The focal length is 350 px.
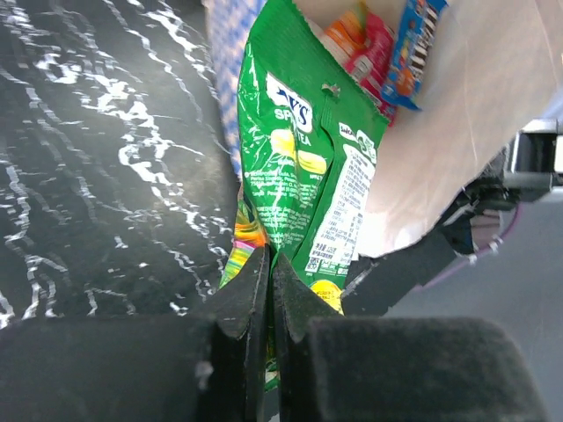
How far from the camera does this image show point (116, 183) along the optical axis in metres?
0.380

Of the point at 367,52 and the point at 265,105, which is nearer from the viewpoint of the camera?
the point at 265,105

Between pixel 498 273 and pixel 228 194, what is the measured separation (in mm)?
368

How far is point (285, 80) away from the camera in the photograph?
0.452 feet

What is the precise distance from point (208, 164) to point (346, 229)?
0.808ft

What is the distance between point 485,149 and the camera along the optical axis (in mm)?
333

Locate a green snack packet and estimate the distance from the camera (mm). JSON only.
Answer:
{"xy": [295, 168], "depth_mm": 133}

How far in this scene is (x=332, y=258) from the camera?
0.190 meters

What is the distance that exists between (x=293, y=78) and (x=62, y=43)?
36.8 centimetres

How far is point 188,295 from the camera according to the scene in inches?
15.12

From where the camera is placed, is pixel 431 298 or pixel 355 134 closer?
pixel 355 134

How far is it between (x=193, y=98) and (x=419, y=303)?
1.220ft

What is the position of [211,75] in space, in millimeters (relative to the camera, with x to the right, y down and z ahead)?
(-75, -164, 407)

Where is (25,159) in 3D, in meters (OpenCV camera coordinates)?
(-0.268, -0.058, 0.366)

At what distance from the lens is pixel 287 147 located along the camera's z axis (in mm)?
129

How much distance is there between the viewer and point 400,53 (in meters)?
0.381

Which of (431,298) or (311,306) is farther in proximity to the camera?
(431,298)

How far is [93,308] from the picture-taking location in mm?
366
